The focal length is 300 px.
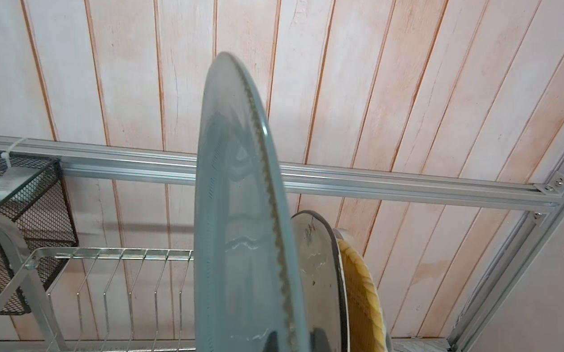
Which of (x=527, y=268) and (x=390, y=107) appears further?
(x=527, y=268)

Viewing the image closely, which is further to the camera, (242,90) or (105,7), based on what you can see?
(105,7)

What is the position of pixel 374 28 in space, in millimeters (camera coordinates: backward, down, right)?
(-379, -176, 118)

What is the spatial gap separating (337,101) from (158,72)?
0.24m

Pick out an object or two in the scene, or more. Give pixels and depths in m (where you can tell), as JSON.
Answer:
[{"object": "cream floral plate", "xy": [319, 266]}, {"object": "yellow woven plate", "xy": [364, 321], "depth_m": 0.191}]

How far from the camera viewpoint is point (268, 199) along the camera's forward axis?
0.249ft

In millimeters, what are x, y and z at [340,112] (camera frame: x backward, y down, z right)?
(-429, -86, 83)

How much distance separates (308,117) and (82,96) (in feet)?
0.97

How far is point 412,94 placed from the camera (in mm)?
421

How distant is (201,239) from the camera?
213 mm

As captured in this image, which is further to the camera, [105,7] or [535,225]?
[535,225]

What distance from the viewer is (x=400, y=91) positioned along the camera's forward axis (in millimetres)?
417

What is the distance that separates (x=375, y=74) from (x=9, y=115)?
0.48m

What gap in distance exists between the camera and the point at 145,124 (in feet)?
1.38

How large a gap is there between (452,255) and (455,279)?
0.07 meters

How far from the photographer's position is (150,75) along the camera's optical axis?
0.39m

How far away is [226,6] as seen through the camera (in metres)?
0.36

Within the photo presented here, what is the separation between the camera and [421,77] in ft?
1.34
